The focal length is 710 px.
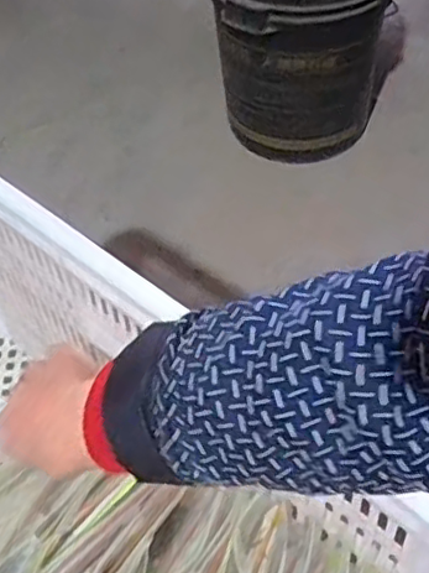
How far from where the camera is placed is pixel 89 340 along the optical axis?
625 millimetres

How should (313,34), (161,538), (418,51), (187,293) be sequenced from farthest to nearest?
(418,51) → (187,293) → (313,34) → (161,538)

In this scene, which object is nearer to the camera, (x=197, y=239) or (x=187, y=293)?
(x=187, y=293)

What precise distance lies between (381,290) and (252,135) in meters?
1.151

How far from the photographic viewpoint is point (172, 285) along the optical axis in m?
1.334

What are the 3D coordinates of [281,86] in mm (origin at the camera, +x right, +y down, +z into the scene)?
(123, -371, 1288)

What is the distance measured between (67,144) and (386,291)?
1.530 metres

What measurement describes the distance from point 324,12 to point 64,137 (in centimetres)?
80.1

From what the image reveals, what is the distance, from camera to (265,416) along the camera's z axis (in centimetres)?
35.7

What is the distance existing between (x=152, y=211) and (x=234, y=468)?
1.452 m

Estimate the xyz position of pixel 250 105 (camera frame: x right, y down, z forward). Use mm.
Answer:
(70, -354, 1373)

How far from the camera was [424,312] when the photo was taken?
0.945ft

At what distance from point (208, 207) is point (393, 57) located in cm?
56.9

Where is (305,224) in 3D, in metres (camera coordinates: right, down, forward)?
(0.214, -0.144, 1.642)

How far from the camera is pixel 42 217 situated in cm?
54.6

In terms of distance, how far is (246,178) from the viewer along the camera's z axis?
1640mm

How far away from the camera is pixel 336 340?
1.080 ft

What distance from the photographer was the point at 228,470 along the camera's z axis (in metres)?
0.391

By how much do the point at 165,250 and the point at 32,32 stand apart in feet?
2.250

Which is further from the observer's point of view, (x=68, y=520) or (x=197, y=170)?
(x=197, y=170)

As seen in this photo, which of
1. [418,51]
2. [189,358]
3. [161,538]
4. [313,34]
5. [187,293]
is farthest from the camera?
[418,51]

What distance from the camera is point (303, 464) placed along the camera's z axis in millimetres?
367

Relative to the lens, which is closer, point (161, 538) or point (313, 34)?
point (161, 538)
